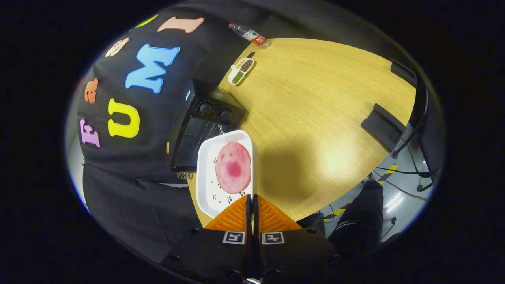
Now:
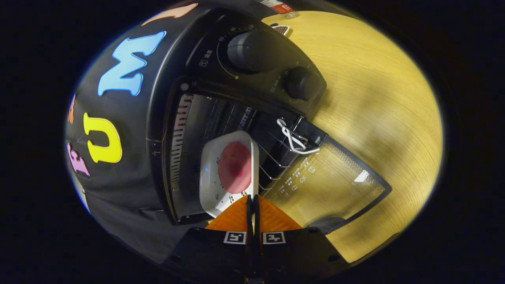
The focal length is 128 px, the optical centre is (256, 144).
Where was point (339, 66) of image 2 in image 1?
[263, 100]
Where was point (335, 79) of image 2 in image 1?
[257, 107]
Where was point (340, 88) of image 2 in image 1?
[257, 113]
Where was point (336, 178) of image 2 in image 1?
hidden
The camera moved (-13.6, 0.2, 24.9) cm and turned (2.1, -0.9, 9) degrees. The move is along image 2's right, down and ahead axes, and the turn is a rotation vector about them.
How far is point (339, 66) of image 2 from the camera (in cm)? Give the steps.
Same point in image 1: (263, 100)
Lens distortion: too large to triangulate
Depth by eye ≈ 13.5 cm
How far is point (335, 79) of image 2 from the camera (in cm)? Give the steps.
Same point in image 1: (257, 107)
Lens distortion: too large to triangulate
Depth by eye ≈ 14.7 cm
